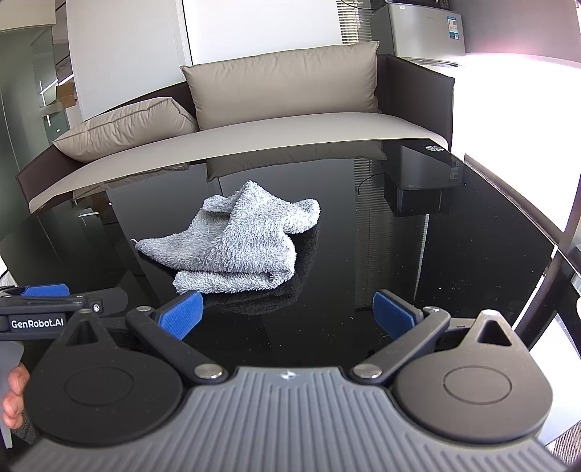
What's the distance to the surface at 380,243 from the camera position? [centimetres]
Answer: 25.5
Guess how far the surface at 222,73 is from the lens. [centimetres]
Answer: 115.1
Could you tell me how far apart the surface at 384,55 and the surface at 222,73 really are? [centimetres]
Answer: 83.9
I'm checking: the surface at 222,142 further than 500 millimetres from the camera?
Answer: Yep
